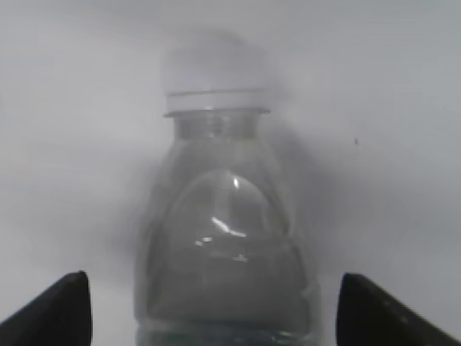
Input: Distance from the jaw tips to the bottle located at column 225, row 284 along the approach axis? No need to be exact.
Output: 0.03 metres
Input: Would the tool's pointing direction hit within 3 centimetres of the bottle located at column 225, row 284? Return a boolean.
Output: true
